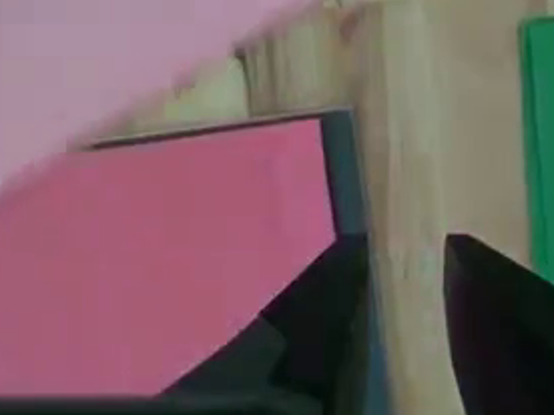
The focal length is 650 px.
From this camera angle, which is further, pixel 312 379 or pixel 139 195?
pixel 139 195

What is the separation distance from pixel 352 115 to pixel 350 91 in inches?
0.41

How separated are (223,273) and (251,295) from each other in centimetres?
1.5

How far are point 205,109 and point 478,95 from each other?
0.383 ft

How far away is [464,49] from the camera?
0.262 m

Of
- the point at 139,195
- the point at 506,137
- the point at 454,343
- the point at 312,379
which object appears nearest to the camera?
the point at 312,379

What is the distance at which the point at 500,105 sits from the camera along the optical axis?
10.23 inches

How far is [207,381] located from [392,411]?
228 millimetres

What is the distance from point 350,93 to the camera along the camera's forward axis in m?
0.272

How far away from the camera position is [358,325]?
7.9 cm

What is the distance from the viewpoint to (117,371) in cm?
28.9

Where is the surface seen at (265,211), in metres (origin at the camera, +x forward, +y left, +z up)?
(0.277, 0.004, -0.001)

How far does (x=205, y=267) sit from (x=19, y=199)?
8.8 cm

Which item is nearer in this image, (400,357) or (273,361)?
(273,361)

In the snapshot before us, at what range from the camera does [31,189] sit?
0.296 metres

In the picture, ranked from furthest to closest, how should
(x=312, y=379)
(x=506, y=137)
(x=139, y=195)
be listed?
1. (x=139, y=195)
2. (x=506, y=137)
3. (x=312, y=379)

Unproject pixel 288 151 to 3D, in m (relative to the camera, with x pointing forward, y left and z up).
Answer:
(0.275, -0.005, 0.024)

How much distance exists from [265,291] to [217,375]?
0.706ft

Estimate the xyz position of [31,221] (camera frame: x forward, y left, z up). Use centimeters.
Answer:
(29.6, 10.5, -0.5)

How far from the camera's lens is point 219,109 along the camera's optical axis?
0.283 m

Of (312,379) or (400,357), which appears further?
(400,357)

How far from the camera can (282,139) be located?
0.275m

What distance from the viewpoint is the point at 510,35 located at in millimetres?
258
